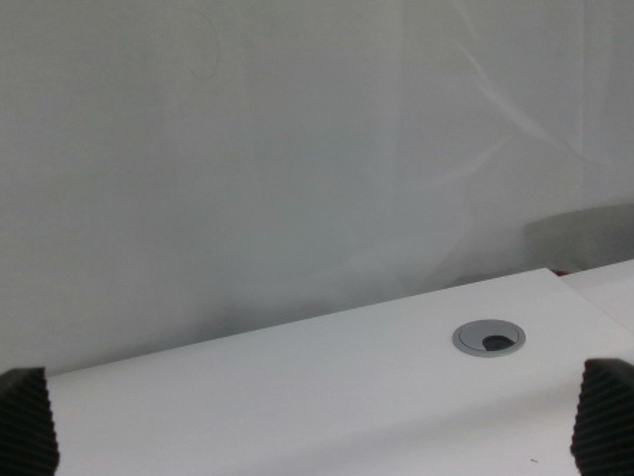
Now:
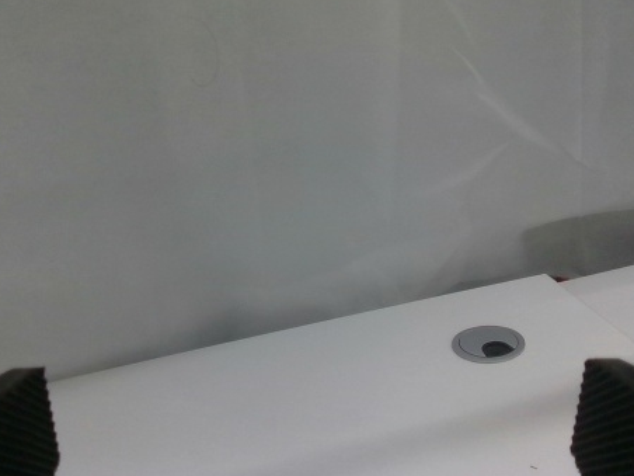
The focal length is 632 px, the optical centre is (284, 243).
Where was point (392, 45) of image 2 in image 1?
[393, 38]
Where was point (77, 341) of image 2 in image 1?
[78, 336]
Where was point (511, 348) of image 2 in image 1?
[511, 342]
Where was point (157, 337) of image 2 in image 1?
[158, 331]
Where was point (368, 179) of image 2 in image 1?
[368, 172]
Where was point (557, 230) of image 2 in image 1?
[558, 224]
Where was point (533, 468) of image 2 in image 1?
[534, 462]
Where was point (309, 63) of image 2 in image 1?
[309, 57]
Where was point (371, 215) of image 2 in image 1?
[371, 209]
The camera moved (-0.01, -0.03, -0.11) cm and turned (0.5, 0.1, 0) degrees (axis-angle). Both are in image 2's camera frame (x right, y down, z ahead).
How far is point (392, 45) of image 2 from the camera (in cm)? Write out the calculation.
Same point in image 1: (393, 38)
Lens distortion: small
Without the rotation = (393, 38) rotated by (-0.5, -0.1, 0) degrees = (392, 44)
Shift in y = 44 - 45 = -1 px, too small to triangulate
Depth by eye ≈ 57.6 cm
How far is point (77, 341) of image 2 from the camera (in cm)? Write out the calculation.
Same point in image 1: (78, 336)
Lens distortion: small
Without the rotation = (78, 336) rotated by (-0.5, -0.1, 0) degrees = (77, 342)
Shift in y = 342 - 341 = 1 px, too small to triangulate
Depth by eye ≈ 59.8 cm
